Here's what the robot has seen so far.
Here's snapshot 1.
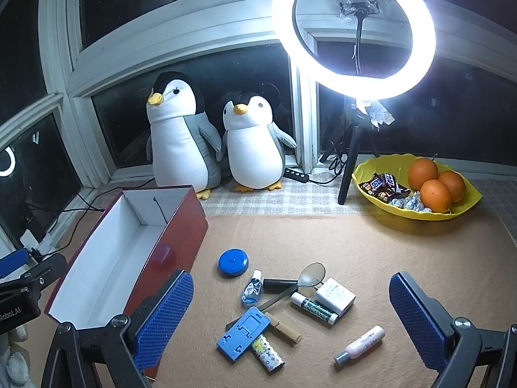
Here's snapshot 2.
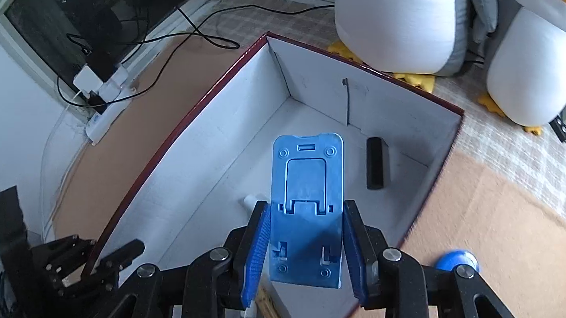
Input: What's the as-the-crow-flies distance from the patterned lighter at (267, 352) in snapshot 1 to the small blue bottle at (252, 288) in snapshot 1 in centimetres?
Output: 10
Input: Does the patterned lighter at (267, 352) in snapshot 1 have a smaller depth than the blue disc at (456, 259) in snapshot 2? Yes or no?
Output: No.
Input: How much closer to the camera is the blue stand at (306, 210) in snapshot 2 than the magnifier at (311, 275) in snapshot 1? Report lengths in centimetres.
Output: 22
